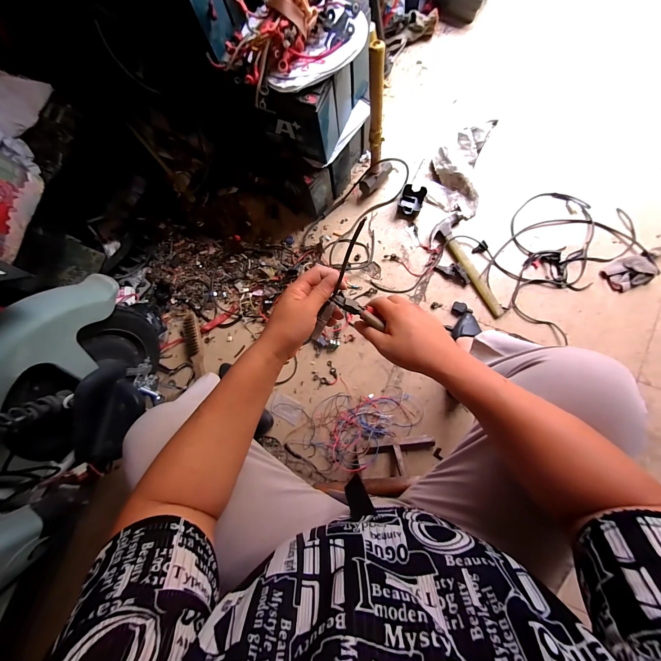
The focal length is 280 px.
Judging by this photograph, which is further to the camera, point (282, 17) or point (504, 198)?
point (504, 198)

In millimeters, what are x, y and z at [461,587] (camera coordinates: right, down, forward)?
(104, 204, 220)

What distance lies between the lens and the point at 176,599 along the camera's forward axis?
0.655 ft

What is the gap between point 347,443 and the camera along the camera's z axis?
78.5 centimetres

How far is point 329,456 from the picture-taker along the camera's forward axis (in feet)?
2.61

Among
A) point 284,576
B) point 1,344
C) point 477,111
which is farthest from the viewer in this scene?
point 477,111

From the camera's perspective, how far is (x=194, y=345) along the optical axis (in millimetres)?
857

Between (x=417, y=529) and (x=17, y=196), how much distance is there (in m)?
0.88

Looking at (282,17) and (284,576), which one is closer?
(284,576)

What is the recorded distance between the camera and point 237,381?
31.5cm

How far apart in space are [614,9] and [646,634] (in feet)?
5.31

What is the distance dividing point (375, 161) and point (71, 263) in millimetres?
904

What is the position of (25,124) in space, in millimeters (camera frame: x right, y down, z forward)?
(-795, -538, 723)

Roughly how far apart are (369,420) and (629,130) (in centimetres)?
109.8

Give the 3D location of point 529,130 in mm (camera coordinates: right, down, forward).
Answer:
(594, -597, 830)

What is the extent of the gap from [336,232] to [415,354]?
2.119ft

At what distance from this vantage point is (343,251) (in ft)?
2.80

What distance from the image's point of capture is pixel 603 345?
757 mm

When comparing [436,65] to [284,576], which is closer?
[284,576]

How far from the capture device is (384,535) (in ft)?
0.90

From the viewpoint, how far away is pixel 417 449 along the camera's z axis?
779 mm

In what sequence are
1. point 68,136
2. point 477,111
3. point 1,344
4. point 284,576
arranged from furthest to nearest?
point 477,111 → point 68,136 → point 1,344 → point 284,576

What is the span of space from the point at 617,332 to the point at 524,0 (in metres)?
1.13
